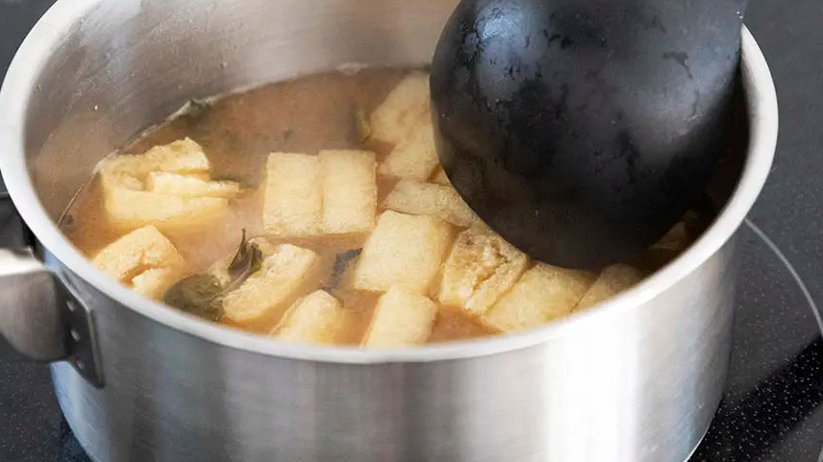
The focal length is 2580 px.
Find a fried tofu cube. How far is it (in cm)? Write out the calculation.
Location: (152, 204)
Edges: (101, 194), (225, 218)
Apparent span = √((225 − 101)² + (218 − 194)²) = 126 px
Actual span ≈ 3.0 cm
Depth = focal length × actual span / apparent span = 2580 × 3.0 / 126 = 61.4 cm
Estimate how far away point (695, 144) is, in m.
0.55
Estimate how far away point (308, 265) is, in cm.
59.2
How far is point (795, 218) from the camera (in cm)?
63.7
